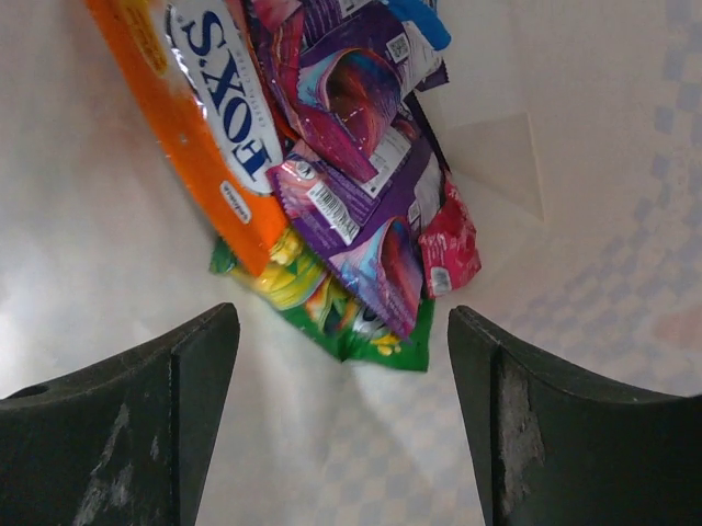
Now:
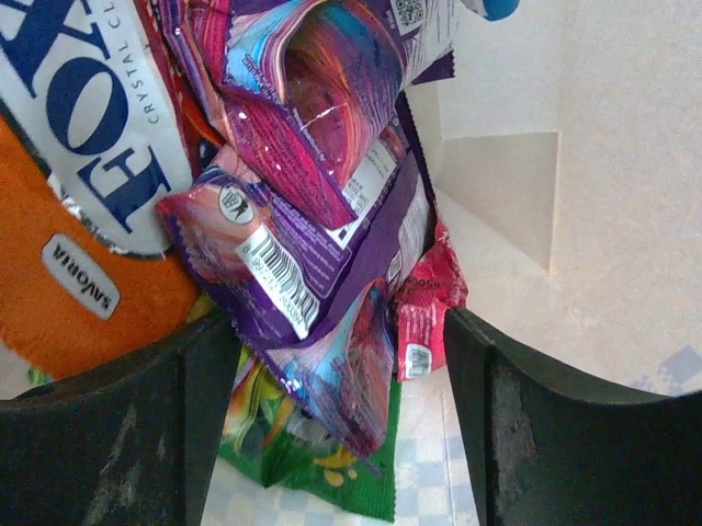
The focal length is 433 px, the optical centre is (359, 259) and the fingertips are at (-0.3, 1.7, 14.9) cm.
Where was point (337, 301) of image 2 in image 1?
[369, 225]
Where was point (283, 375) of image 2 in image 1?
[341, 274]
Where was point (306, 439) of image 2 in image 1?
[366, 332]
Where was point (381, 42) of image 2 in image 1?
[384, 69]
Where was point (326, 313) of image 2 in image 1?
[362, 231]
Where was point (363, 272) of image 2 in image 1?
[387, 210]
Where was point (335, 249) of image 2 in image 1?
[368, 198]
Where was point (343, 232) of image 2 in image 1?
[374, 188]
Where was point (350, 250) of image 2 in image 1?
[378, 199]
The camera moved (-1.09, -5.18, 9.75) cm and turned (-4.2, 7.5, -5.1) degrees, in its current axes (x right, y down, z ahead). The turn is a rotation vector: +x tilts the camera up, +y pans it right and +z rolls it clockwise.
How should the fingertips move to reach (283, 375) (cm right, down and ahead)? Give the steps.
Same point in image 1: (341, 274)
Lens distortion: small
Corrected for the turn = (341, 274) rotated by (4.2, -7.5, 5.1) degrees = (284, 238)
Parallax in y = 238 − 375 = -137 px
Pixels from centre = 238 − 259 = -21 px
Depth = (focal length × move down − pixels from centre × move ahead) / parallax = (433 × (-5.18) − (-21) × 9.75) / (-137) = (-2242.94 − (-204.75)) / (-137) = -2038.19 / (-137) = 14.9 cm
Right of the camera = (x − centre x) × depth / focal length = (283 − 359) × 14.9 / 433 = -2.6 cm
Down from the camera = (y − centre y) × depth / focal length = (375 − 259) × 14.9 / 433 = 4.0 cm
Offset = (right, down, depth) − fingertips = (-2.6, 4.0, 14.9) − (-0.3, 1.7, 14.9) = (-2.3, 2.3, 0.0) cm
Between the fingers? maybe
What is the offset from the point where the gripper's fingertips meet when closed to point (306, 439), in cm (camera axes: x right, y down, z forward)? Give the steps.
Same point in image 1: (366, 332)
Lens distortion: small
Corrected for the turn = (366, 332) rotated by (4.2, -7.5, 5.1) degrees = (304, 298)
Parallax in y = 298 − 439 = -141 px
Pixels from centre = 298 − 259 = 39 px
Depth = (focal length × move down − pixels from centre × move ahead) / parallax = (433 × (-5.18) − 39 × 9.75) / (-141) = (-2242.94 − 380.25) / (-141) = -2623.19 / (-141) = 18.6 cm
Right of the camera = (x − centre x) × depth / focal length = (306 − 359) × 18.6 / 433 = -2.3 cm
Down from the camera = (y − centre y) × depth / focal length = (439 − 259) × 18.6 / 433 = 7.7 cm
Offset = (right, down, depth) − fingertips = (-2.3, 7.7, 18.6) − (-0.3, 1.7, 14.9) = (-2.0, 6.0, 3.7) cm
Between the fingers? no
